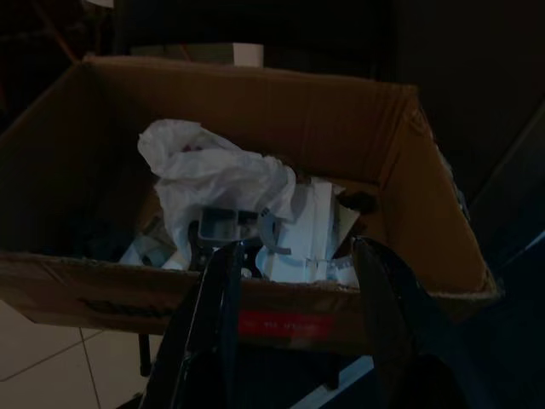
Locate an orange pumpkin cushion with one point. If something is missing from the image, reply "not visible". not visible
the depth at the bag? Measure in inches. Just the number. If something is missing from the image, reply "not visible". 15.7
